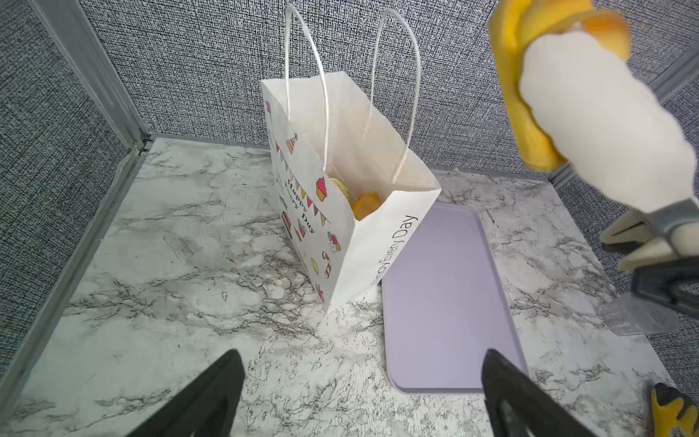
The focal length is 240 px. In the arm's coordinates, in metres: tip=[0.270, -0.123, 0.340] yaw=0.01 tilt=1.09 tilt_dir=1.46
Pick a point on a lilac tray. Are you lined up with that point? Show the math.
Lilac tray: pixel (447, 317)
Where the gripper would land if it went straight down: (307, 396)
Gap right in the picture ~ 0.253 m
Gap up in the picture ~ 0.117 m
Picture right, in the arm's axes = (cos(yaw), sin(yaw)) = (cos(0.01), sin(0.01)) = (1.000, 0.010)
Picture up, in the arm's axes = (-sin(yaw), cos(yaw)) = (-0.010, 1.000)
Move = gap right * picture right + gap up * picture up = 0.253 * (1.000, 0.010) + 0.117 * (-0.010, 1.000) = (0.252, 0.120) m
Target = tip + move = (0.270, -0.123) + (0.252, 0.120) = (0.522, -0.003) m
Length of the move = sqrt(0.252**2 + 0.120**2) = 0.279 m
Lined up (within 0.02 m)? 0.279 >= 0.02, so no
